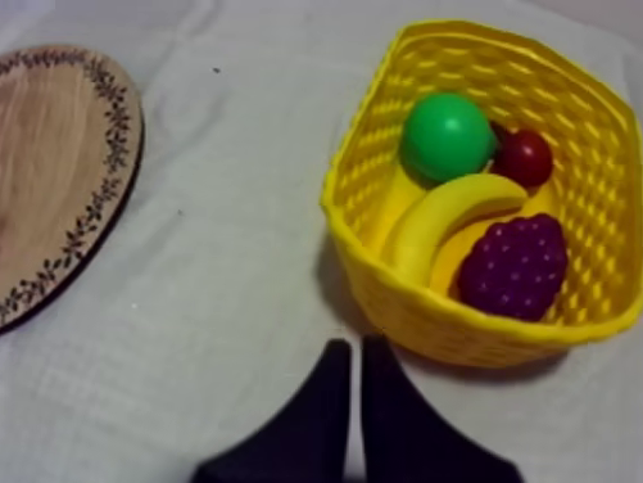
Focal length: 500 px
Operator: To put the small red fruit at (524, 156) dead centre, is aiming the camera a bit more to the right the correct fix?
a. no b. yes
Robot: b
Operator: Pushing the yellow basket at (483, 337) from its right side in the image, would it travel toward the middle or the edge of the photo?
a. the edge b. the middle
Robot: b
